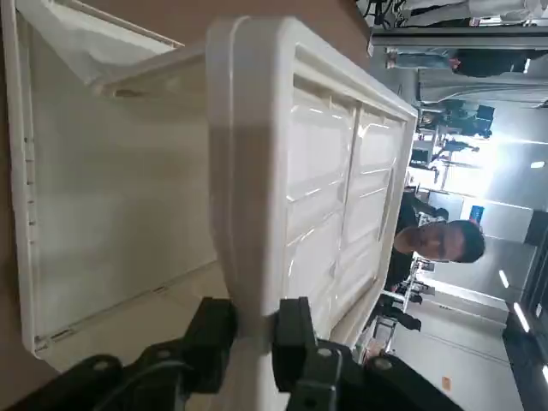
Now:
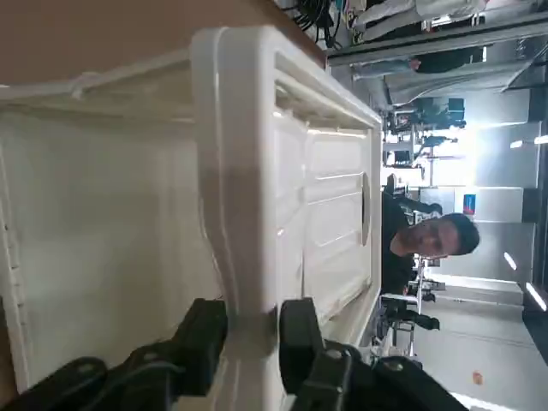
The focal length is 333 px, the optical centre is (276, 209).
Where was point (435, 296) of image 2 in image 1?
[422, 299]
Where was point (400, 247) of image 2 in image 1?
[404, 246]
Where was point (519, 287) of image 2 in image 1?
[506, 305]
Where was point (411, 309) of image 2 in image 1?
[396, 307]
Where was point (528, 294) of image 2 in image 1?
[514, 314]
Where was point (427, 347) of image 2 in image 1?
[405, 345]
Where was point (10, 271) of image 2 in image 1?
[28, 190]
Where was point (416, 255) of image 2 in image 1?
[414, 256]
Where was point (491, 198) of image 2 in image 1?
[499, 213]
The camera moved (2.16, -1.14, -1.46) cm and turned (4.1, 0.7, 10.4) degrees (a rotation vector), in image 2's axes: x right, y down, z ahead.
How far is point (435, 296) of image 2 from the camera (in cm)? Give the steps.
In image 1: (422, 299)
Lens distortion: small
With the camera's turn undone = (422, 299) rotated by (-4.1, -0.7, -10.4) degrees = (436, 296)
Parallax in x = 436 − 435 = 1 px, too small to triangulate
Depth ≈ 699.8 cm
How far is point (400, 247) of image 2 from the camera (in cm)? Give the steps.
In image 1: (404, 246)
Lens distortion: small
With the camera's turn undone = (404, 246) rotated by (-4.1, -0.7, -10.4) degrees = (407, 246)
Parallax in x = 407 − 400 = 7 px, too small to triangulate
Depth ≈ 151.6 cm
